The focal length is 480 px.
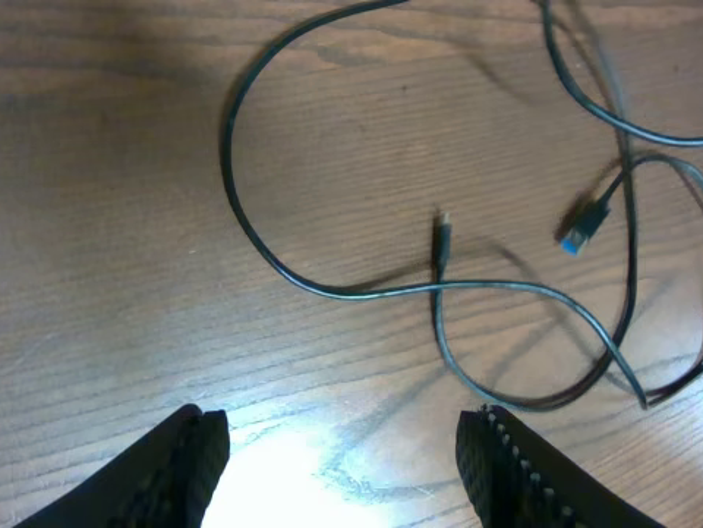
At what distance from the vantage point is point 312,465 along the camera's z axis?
25.6 centimetres

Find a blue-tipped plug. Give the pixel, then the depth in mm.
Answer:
(583, 231), 323 mm

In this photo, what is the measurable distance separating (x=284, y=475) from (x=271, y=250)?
12.0 cm

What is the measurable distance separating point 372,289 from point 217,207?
97 mm

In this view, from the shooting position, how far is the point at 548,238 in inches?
12.57

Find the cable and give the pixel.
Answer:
(311, 286)

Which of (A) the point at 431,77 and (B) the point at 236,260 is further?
(A) the point at 431,77

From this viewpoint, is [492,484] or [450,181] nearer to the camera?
[492,484]

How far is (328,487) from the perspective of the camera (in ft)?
0.85

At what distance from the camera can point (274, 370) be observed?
0.25 meters

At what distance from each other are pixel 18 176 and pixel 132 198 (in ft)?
0.16

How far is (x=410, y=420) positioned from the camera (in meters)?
0.28

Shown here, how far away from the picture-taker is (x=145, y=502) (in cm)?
6.7

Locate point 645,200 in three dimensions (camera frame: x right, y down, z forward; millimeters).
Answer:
(217, -47, 352)

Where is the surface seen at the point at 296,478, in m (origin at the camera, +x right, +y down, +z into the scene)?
(-0.029, 0.115, 0.253)

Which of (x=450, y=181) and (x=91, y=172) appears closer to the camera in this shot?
(x=91, y=172)

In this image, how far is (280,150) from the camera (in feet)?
0.85

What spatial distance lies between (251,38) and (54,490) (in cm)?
24.5

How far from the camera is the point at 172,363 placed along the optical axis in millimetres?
235
